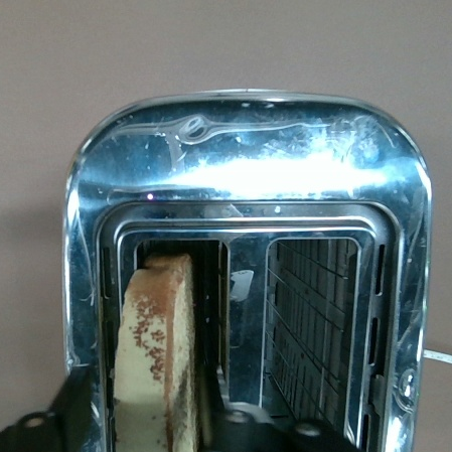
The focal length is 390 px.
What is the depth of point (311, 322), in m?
0.207
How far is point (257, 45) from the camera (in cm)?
30.9
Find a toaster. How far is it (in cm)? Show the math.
Location: (293, 196)
Edge pixels: (63, 287), (427, 284)
Size in pixels = √((427 - 63)² + (287 - 284)²) = 364 px
Actual size ≈ 14.6 cm
Distance = focal length · actual size / size in pixels = 390 · 14.6 / 364 = 15.6 cm
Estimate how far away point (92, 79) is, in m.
0.313
